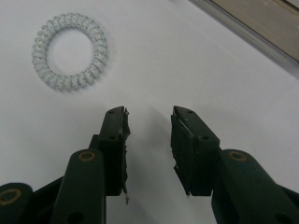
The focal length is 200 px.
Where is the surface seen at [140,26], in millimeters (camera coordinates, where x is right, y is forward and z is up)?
(-6, 140, 59)

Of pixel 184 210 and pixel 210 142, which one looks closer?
pixel 210 142

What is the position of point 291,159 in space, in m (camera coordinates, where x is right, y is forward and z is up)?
(0.084, 0.128, -0.028)

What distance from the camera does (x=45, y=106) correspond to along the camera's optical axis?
0.134 m

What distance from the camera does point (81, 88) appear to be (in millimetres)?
135

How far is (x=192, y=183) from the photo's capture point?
75mm

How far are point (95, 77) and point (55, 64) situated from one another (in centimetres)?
3.1

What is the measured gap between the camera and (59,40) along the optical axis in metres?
0.140

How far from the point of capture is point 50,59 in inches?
5.44

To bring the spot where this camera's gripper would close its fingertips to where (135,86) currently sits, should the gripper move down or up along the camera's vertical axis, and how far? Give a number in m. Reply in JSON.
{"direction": "up", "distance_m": 0.024}

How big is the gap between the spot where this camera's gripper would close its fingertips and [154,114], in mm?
21

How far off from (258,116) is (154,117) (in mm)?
64

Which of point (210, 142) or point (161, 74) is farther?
point (161, 74)

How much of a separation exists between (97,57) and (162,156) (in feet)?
0.259

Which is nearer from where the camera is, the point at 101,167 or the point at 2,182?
the point at 101,167

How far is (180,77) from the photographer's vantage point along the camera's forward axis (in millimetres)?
136

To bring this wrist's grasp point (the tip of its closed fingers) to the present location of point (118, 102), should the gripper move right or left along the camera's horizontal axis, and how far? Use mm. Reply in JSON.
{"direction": "left", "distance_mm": 20}

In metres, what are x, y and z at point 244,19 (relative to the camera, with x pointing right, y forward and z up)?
(0.061, 0.137, 0.061)

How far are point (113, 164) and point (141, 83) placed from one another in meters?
0.071

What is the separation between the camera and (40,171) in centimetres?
12.8

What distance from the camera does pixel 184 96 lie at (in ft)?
0.440

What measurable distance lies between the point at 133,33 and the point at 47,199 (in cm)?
11.5

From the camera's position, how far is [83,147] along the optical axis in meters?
0.130

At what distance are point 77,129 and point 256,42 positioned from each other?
0.427 feet

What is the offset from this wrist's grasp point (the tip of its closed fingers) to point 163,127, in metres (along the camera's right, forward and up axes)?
(0.010, 0.019, -0.003)
